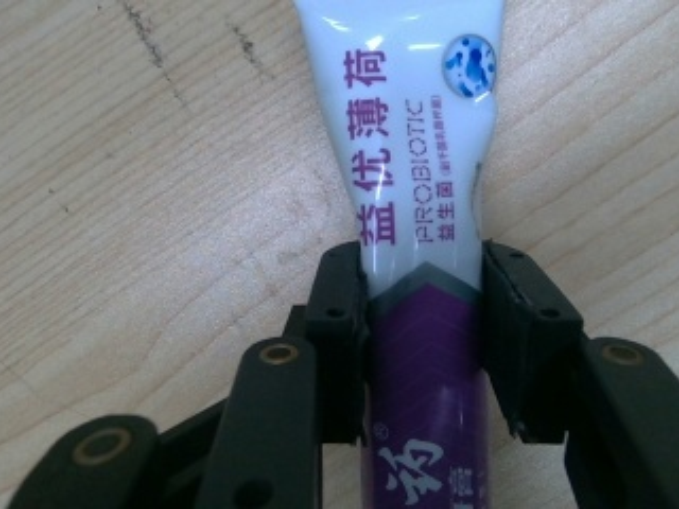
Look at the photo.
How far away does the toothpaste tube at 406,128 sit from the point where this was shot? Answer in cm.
7.9cm
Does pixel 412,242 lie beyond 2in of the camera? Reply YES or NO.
YES
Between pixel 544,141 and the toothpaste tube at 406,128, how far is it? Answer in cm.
4.5cm
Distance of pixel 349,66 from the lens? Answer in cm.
8.1cm
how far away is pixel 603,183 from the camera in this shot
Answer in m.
0.103m
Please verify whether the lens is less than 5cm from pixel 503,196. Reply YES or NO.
NO
